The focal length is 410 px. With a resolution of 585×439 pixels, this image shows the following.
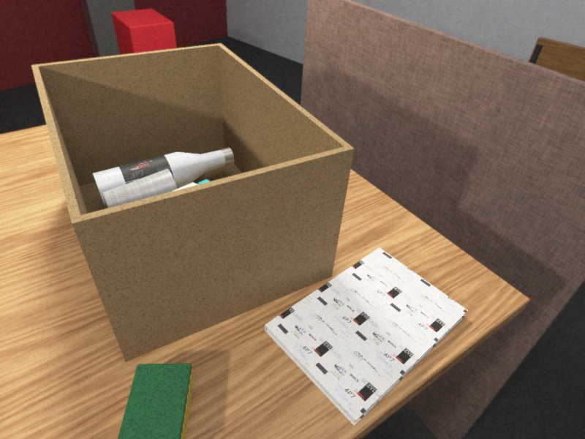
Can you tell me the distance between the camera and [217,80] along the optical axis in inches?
29.87

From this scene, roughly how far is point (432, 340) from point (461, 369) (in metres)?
0.715

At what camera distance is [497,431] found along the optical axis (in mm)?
1356

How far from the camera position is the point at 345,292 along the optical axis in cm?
57.5

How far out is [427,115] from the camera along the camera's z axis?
93.3 centimetres

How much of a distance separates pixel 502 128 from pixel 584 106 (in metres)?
0.145

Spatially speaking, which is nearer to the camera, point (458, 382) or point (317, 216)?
point (317, 216)

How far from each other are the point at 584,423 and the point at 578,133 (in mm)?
1207

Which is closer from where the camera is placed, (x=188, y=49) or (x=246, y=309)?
(x=246, y=309)

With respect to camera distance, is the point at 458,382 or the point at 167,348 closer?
the point at 167,348

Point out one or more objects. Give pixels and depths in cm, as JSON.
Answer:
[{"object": "book", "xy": [365, 331], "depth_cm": 52.8}, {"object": "bottle", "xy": [175, 162], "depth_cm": 68.4}]

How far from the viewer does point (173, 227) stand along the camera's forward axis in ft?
1.335

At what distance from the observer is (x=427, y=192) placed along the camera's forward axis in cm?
101.0

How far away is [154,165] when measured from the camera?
2.206 feet

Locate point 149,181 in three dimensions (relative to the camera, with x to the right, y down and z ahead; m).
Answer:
(-0.215, -0.058, 0.615)

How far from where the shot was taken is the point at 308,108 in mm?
1301

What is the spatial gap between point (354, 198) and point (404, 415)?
3.166 feet

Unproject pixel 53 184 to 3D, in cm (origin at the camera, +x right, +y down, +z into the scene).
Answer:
(-43.8, -6.5, 75.0)
